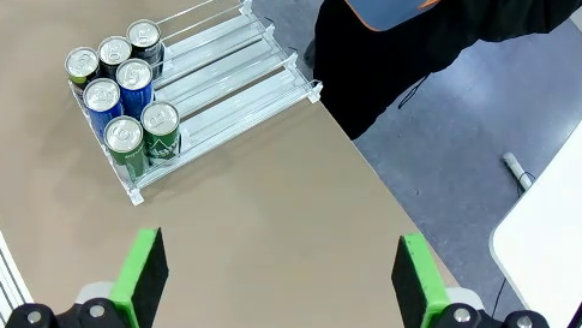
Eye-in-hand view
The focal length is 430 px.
**Question:** Let's figure out how wide the green can at (160, 117) is. In cm, please. Just the number.
**Answer:** 4.7

**Question:** Straight-line distance, the blue bin at (384, 1) to the green can at (160, 117)? In cm, please. Just the number.
**Answer:** 35.7

**Question:** How far away does the blue bin at (384, 1) sit from the point where this was shot? In cm, please. Just the number.
**Answer:** 59.9

**Question:** Camera-to-green can at (160, 117) range? In cm, please. Just the number.
**Answer:** 56.5

